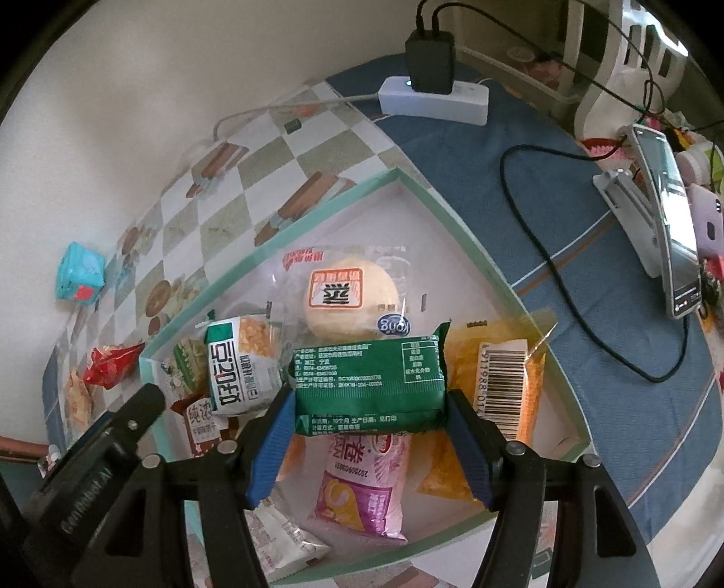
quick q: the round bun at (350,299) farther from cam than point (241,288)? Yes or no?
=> no
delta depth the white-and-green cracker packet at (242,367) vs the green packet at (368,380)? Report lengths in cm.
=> 4.8 cm
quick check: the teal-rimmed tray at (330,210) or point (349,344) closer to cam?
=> point (349,344)
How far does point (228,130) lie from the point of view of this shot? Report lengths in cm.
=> 29.5 cm
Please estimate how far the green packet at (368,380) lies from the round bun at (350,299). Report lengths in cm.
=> 5.1 cm
